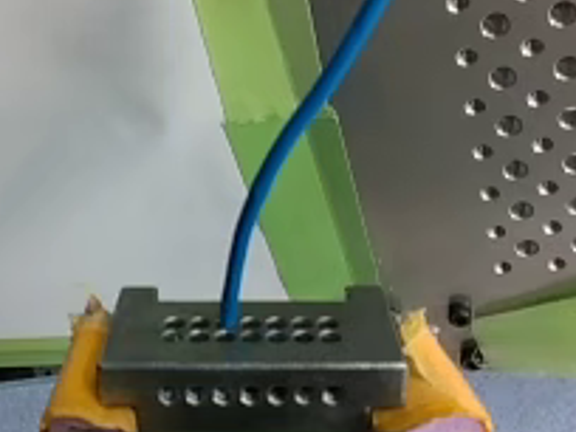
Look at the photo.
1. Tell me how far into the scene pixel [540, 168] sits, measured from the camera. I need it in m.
0.314 m
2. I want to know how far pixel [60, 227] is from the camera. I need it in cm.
38.8 cm
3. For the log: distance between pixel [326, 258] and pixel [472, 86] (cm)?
10.7 cm
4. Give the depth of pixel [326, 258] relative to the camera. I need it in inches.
14.5 in
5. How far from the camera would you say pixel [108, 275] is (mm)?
405 mm
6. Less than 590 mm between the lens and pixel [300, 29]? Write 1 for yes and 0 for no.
1
